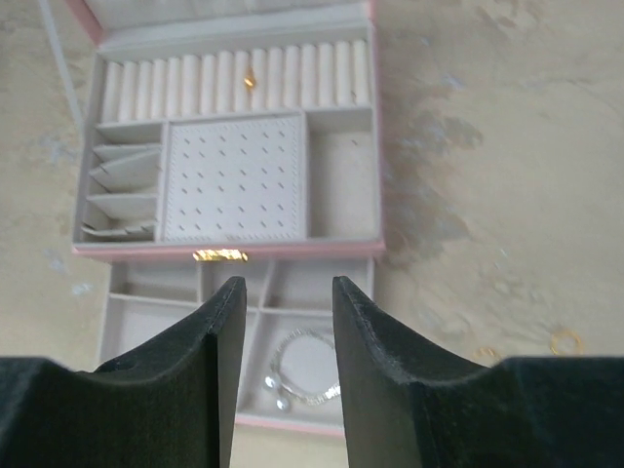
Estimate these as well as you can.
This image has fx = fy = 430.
Measured at the fingertips, my distance to the pink jewelry box near column 231, row 158 is 7.4 inches.
